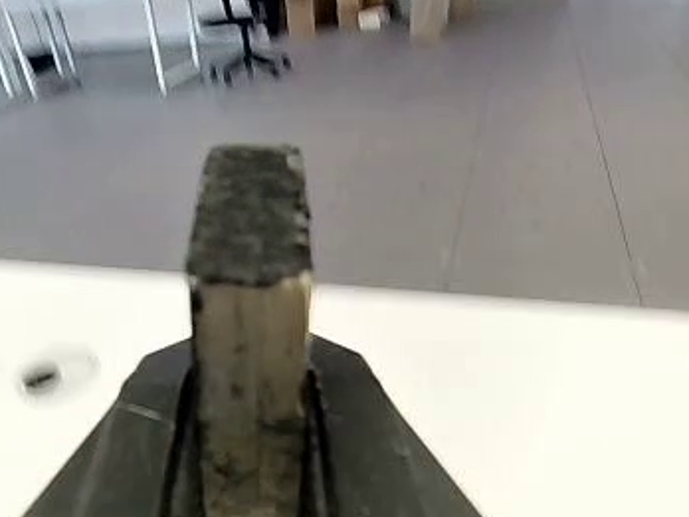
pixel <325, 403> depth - 7.2 cm
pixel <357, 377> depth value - 7.8 cm
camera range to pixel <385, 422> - 7.0 cm
